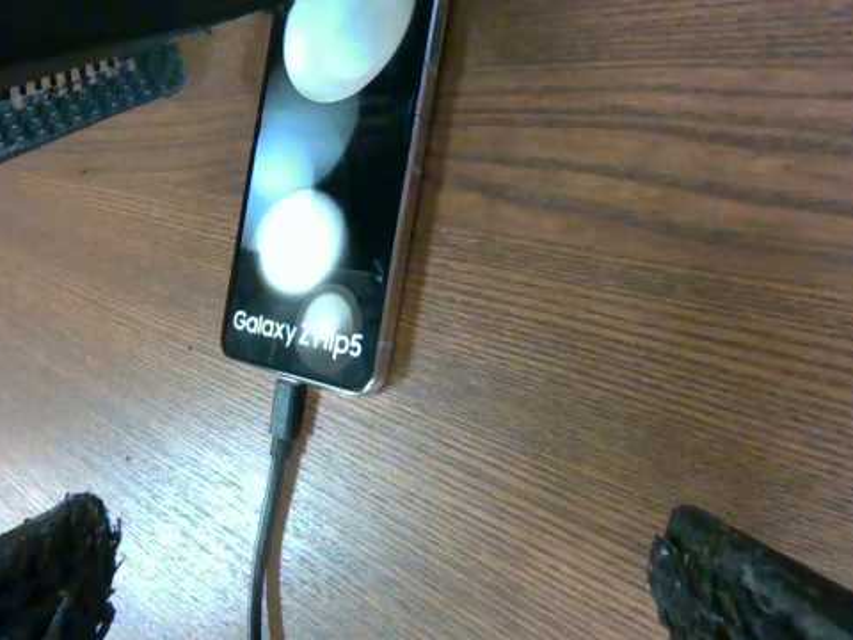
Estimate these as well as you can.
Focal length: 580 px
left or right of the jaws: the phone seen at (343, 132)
left

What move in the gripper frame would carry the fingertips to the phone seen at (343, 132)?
16 mm to the left, then 49 mm up, then 118 mm forward

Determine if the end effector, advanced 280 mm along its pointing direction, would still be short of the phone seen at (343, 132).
no

